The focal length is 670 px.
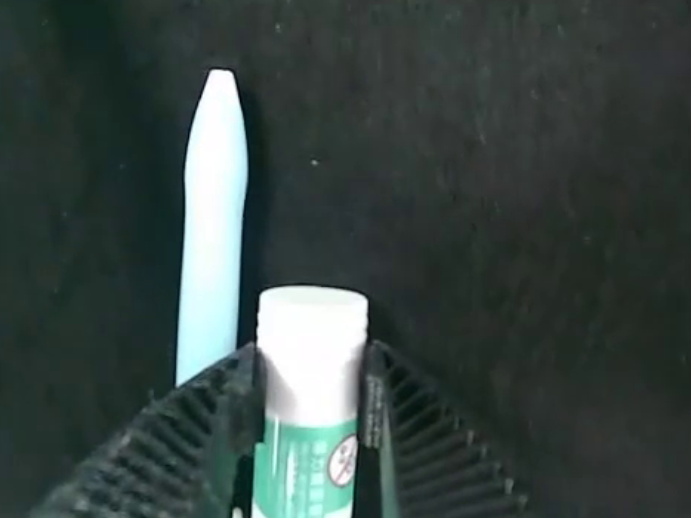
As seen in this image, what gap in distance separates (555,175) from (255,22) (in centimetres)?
6.1

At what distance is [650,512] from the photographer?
13.7 cm

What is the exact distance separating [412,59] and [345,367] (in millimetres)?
57

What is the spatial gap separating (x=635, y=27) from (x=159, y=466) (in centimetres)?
10.7

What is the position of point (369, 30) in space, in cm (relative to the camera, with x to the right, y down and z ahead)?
(0.4, -4.1, 12.2)

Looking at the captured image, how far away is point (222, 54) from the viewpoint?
0.124m

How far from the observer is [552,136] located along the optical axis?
124mm

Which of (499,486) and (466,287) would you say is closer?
(499,486)

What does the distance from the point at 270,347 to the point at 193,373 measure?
0.059 feet

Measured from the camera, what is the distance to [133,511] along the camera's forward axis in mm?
88

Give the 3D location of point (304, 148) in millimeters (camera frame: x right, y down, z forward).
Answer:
(-8, -21, 127)

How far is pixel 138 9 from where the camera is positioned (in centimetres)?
12.3

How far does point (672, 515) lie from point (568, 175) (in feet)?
0.237

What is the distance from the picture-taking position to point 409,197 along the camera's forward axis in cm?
12.8

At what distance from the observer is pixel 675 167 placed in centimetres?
12.4

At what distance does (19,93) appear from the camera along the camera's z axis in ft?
0.416

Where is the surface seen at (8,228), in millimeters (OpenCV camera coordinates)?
(-68, -6, 132)

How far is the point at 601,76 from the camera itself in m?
0.122
